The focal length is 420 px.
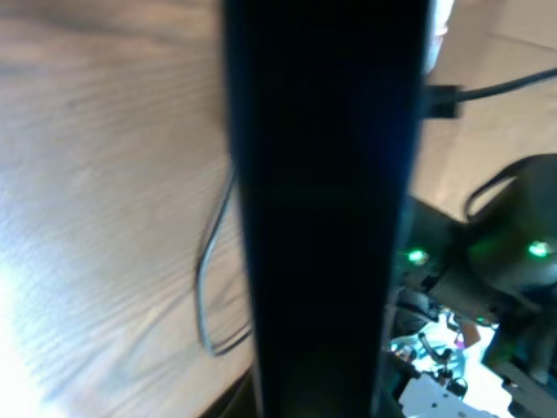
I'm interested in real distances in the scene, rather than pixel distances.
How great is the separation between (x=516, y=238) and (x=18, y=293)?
24.9cm

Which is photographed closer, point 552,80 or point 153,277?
point 153,277

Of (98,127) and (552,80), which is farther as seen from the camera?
(552,80)

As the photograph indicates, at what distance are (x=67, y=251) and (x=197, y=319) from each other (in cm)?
15.4

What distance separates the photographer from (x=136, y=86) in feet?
0.718

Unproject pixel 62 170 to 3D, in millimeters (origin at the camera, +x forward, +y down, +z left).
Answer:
(209, -18, 102)

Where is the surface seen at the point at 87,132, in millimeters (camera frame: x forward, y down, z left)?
(209, -37, 91)

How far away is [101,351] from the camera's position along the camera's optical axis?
11.24 inches

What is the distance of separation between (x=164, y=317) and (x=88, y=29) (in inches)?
8.31

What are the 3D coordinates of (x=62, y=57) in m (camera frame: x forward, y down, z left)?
(0.185, -0.064, 0.091)

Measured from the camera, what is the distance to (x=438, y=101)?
0.766 feet

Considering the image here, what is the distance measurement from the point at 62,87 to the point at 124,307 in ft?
0.495

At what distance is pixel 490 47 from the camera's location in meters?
0.784

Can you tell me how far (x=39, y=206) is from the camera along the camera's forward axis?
207mm

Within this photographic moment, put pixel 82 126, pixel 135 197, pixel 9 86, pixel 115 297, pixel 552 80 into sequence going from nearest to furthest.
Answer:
pixel 9 86 → pixel 82 126 → pixel 135 197 → pixel 115 297 → pixel 552 80

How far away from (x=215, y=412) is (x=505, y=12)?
0.822 metres

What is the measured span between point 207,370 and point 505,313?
285 mm

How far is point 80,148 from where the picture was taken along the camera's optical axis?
0.691ft

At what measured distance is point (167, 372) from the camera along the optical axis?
361 millimetres

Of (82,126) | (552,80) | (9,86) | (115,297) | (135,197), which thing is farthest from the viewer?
(552,80)

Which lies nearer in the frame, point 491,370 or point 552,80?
point 491,370

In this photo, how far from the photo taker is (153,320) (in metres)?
0.315

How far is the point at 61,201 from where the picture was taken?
0.215 m
